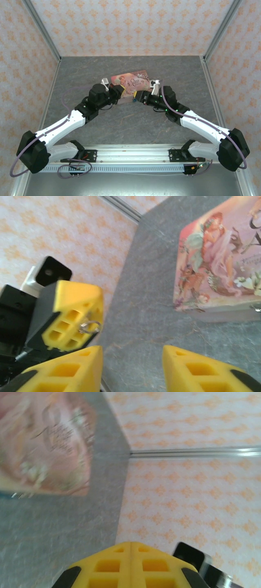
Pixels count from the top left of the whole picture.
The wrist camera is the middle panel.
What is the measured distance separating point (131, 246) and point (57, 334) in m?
0.647

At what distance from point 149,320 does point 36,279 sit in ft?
1.052

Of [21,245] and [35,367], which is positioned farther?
[21,245]

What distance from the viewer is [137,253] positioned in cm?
65.5

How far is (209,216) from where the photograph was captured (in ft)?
0.895

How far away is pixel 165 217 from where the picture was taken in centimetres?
57.1

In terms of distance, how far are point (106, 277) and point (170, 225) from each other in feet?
1.204

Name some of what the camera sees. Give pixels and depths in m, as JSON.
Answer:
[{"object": "key", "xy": [90, 326], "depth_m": 0.146}]

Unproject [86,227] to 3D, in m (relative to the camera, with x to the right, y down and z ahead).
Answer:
(-0.202, -0.285, 0.697)

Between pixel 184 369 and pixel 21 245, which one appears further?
pixel 21 245

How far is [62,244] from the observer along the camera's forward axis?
0.651 m

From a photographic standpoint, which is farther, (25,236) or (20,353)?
(25,236)

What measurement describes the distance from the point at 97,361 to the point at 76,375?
2.1 centimetres

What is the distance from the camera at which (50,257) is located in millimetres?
197

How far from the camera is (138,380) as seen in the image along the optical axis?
396 millimetres

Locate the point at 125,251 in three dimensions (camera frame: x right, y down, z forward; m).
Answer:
(-0.032, -0.207, 0.798)

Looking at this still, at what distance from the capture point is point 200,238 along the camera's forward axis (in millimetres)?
271

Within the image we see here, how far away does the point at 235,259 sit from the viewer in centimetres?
20.8
